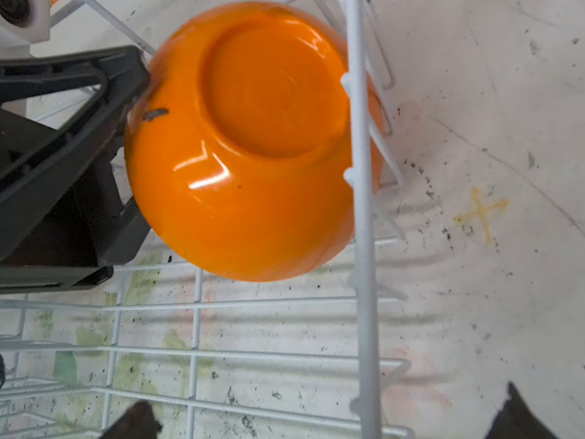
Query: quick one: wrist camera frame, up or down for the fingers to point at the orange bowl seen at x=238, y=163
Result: up
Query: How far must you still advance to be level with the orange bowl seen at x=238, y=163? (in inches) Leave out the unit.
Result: 2.2
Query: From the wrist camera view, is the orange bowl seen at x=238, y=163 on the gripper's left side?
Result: yes
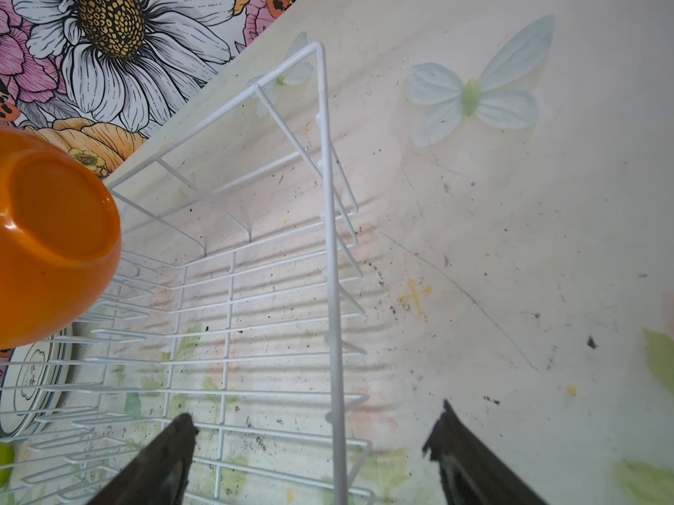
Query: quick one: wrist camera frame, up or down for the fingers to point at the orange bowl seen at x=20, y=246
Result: up
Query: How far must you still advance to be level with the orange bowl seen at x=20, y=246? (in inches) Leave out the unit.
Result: 2.1
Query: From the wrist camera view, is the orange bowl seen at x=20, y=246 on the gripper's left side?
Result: yes
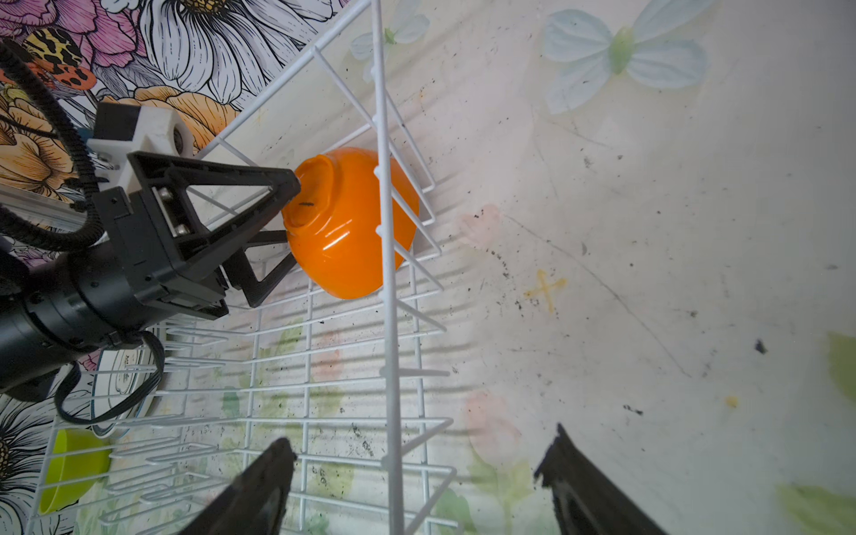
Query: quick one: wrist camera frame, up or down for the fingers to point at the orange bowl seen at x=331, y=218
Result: up
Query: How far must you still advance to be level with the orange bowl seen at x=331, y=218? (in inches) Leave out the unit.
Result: 5.3
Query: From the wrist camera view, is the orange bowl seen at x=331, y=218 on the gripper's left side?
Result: yes
